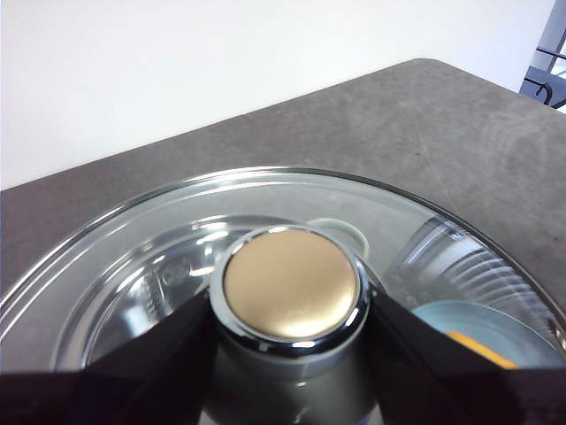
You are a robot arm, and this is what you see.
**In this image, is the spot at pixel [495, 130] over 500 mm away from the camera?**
yep

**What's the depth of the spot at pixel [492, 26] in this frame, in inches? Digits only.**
44.8

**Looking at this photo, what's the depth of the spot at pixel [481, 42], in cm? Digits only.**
115.6

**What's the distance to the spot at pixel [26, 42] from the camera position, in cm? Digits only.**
52.4

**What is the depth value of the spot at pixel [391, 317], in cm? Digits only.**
10.2

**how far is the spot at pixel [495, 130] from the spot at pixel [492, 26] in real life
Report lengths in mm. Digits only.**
564

